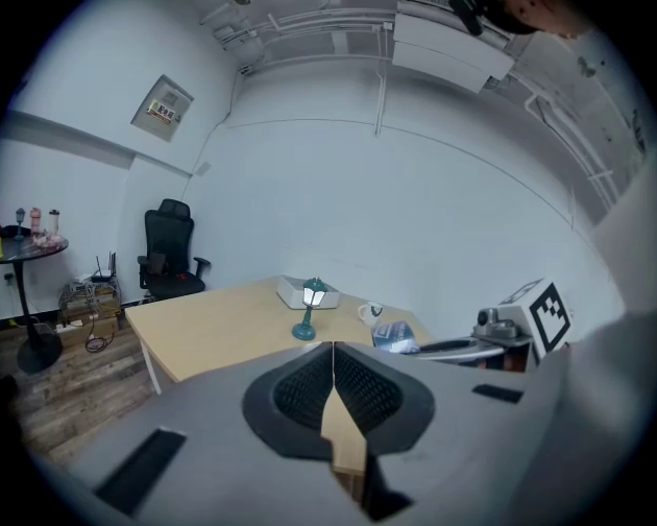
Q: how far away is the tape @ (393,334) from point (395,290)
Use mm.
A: around 958 mm
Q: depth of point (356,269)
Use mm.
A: around 1084 mm
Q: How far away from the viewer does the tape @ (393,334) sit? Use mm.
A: around 169 mm
